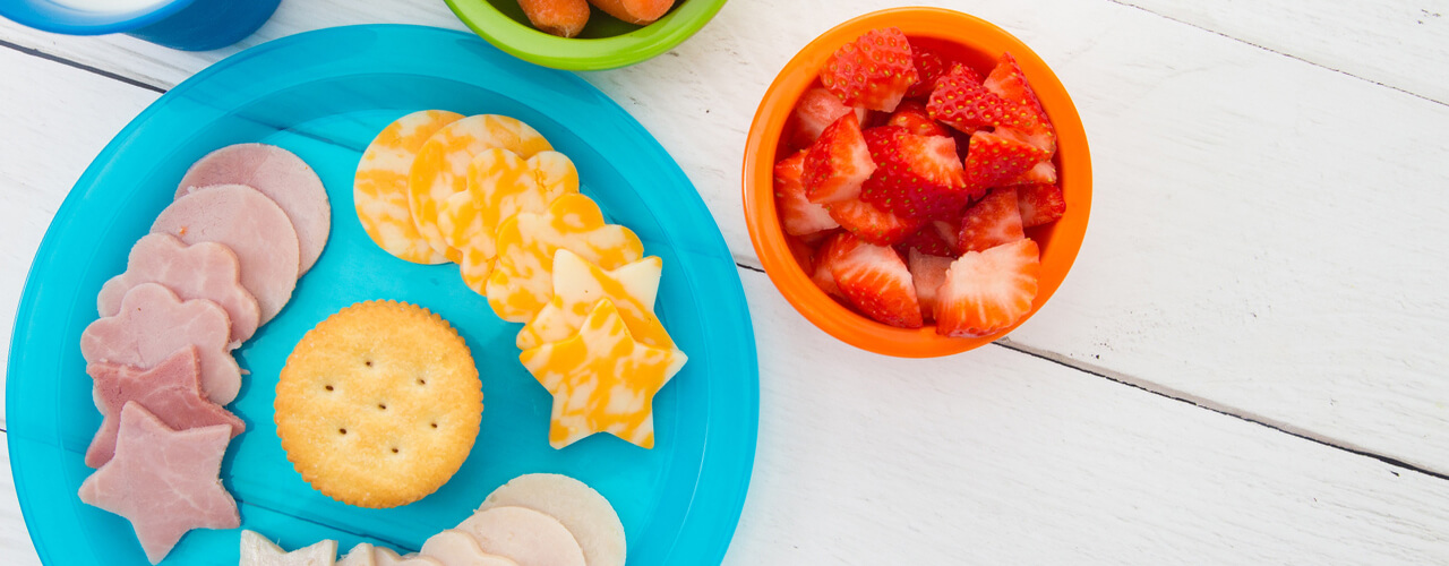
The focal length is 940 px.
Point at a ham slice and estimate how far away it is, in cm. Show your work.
Position in the image: (186, 280)
Opposite edges: (127, 265), (255, 299)
Span in the image = √((255 − 127)² + (299 − 265)²) = 132 px
Real span ≈ 2.9 cm
Distance = focal length × real span / span in the image = 940 × 2.9 / 132 = 20.7 cm
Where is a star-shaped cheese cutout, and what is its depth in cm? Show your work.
Position in the image: (601, 379)
Opposite edges: (533, 378), (678, 371)
Span in the image = √((678 − 533)² + (378 − 371)²) = 145 px
Real span ≈ 3.2 cm
Distance = focal length × real span / span in the image = 940 × 3.2 / 145 = 20.7 cm
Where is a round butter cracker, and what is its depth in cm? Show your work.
Position in the image: (378, 404)
Opposite edges: (306, 479), (453, 328)
Span in the image = √((453 − 306)² + (479 − 328)²) = 211 px
Real span ≈ 4.6 cm
Distance = focal length × real span / span in the image = 940 × 4.6 / 211 = 20.5 cm
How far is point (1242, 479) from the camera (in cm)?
22.6
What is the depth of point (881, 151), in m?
0.18
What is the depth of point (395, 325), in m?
0.21
